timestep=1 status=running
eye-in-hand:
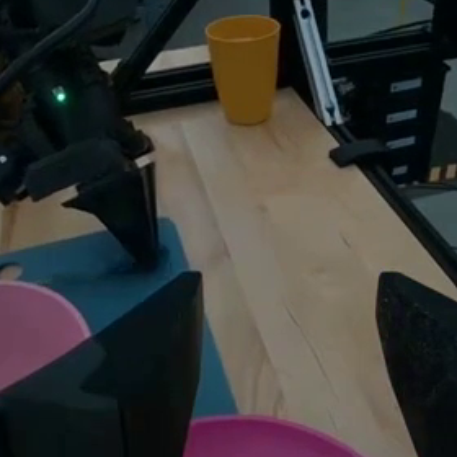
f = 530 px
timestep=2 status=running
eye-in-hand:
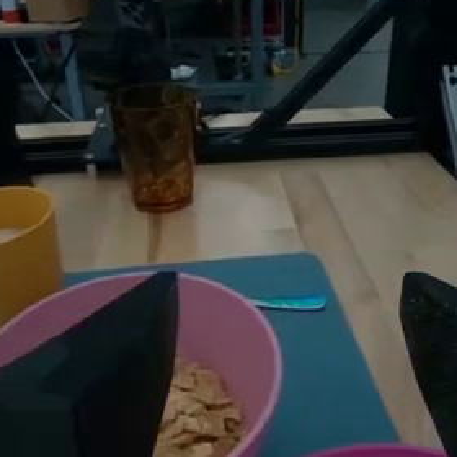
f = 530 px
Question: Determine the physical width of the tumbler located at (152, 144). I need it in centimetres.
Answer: 7.6 centimetres

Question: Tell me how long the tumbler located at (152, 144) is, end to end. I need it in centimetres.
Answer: 14.4 centimetres

